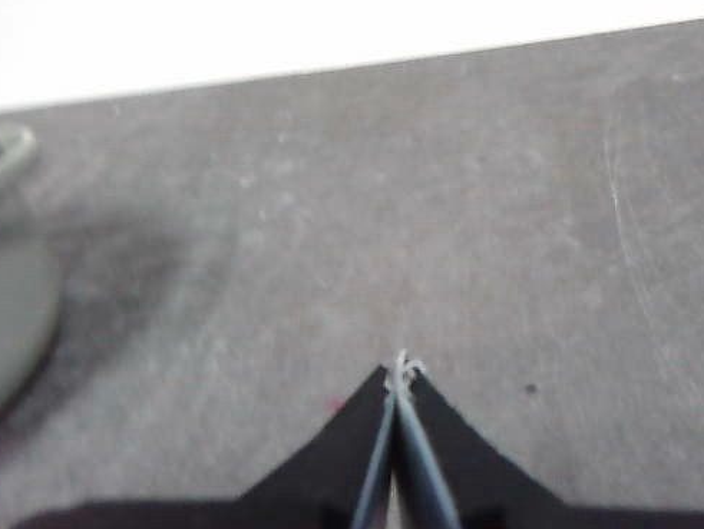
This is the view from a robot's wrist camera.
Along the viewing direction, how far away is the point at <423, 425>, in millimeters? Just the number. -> 100
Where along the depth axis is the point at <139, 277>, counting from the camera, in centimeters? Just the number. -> 43
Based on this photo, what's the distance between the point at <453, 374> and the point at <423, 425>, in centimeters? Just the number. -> 21
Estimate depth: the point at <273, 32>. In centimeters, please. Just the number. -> 71
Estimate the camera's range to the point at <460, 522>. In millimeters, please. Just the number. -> 75
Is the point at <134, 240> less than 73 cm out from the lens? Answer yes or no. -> yes
